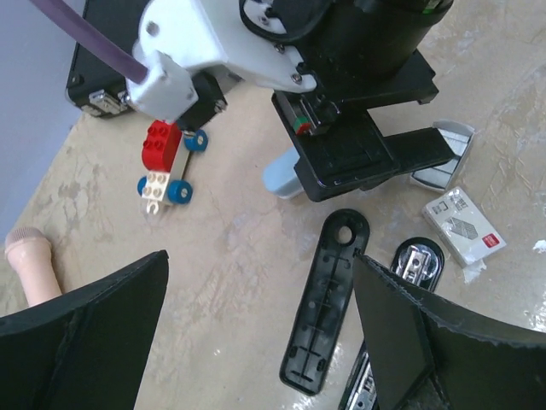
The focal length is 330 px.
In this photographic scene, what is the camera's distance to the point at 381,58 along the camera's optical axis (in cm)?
15.6

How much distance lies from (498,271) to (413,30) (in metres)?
0.190

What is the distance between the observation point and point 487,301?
0.242m

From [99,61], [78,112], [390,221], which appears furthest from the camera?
[78,112]

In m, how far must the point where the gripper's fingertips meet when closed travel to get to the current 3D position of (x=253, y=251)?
0.182

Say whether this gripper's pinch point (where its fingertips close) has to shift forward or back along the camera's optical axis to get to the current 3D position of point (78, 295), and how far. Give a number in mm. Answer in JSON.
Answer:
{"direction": "back", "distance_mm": 56}

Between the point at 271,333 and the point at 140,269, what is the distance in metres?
0.207

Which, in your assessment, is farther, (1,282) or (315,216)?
(1,282)

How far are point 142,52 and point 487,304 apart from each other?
27.0 cm

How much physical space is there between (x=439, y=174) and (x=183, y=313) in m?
0.275

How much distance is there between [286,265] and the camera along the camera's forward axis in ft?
1.023

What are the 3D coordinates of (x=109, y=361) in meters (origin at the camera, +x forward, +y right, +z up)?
(0.095, -0.049, -0.044)

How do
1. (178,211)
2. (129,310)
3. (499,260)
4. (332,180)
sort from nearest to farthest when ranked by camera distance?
(129,310), (332,180), (499,260), (178,211)

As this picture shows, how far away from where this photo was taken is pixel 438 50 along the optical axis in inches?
12.20

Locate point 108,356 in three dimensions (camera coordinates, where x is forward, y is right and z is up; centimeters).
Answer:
(9.4, -4.9, -4.3)

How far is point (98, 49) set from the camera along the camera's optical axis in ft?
0.413

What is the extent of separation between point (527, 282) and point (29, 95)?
0.640 m

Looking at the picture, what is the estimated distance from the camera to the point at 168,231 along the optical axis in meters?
0.379

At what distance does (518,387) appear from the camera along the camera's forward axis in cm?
5.3

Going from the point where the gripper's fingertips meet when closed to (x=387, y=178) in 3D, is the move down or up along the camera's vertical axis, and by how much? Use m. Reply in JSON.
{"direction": "up", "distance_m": 0.040}

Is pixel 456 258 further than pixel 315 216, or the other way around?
pixel 315 216

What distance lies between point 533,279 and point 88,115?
0.579 m

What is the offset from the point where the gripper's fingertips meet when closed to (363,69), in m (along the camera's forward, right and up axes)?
(0.014, 0.050, 0.092)

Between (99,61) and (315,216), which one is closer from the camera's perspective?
(315,216)

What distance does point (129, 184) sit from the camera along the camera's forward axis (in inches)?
16.79

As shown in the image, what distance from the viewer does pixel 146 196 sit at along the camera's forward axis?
1.211 feet

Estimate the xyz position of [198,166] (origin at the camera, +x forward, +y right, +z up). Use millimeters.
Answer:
(388, -93, 48)
